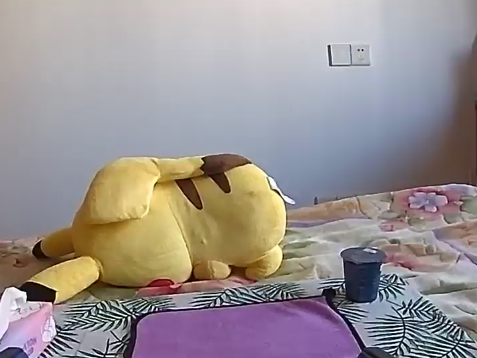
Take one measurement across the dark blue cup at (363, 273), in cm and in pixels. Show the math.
True size ≈ 7.7 cm
Edge pixels: (362, 248), (366, 301)
Size in pixels = √((366 - 362)² + (301 - 248)²) = 53 px
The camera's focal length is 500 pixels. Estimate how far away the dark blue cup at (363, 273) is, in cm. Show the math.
Distance = focal length · true size / size in pixels = 500 · 7.7 / 53 = 72.6 cm
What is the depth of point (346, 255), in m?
0.691
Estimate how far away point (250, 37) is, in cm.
171.7
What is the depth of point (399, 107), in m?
1.799
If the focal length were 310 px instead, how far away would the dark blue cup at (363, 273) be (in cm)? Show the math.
Distance = focal length · true size / size in pixels = 310 · 7.7 / 53 = 45.0 cm
